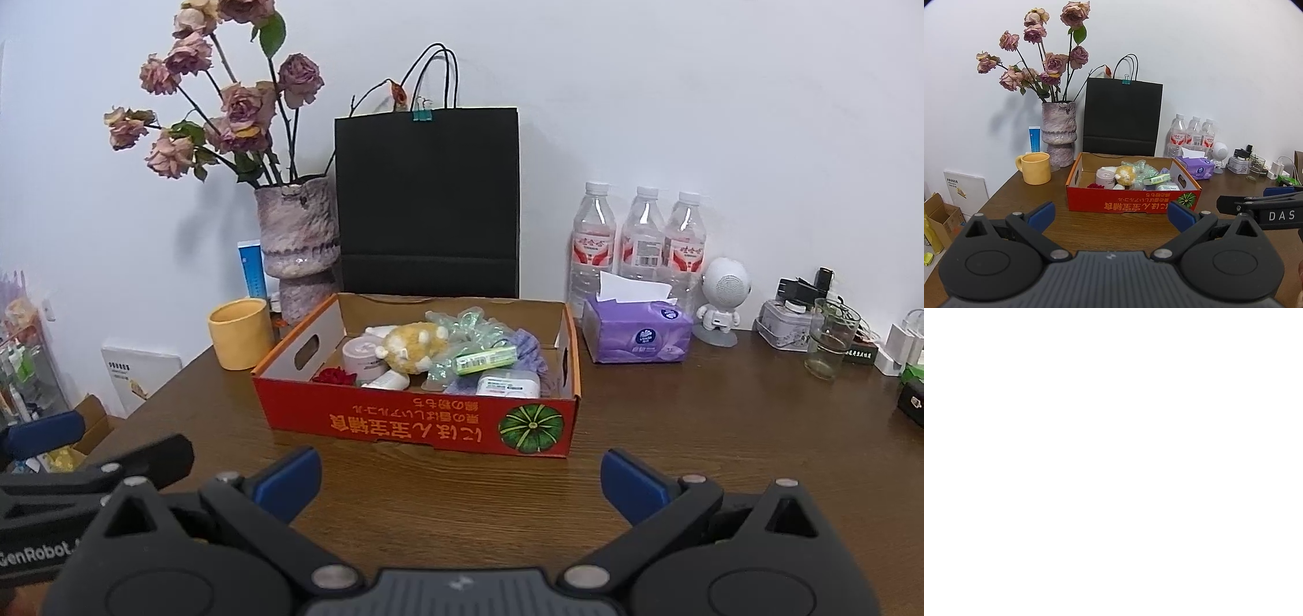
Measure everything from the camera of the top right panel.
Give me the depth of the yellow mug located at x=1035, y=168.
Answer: 49.1 cm
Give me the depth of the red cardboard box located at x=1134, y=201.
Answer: 39.9 cm
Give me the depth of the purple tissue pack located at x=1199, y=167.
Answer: 59.1 cm
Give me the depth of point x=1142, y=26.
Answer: 56.0 cm
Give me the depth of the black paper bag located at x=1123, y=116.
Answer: 57.5 cm
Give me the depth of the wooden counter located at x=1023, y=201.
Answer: 42.1 cm
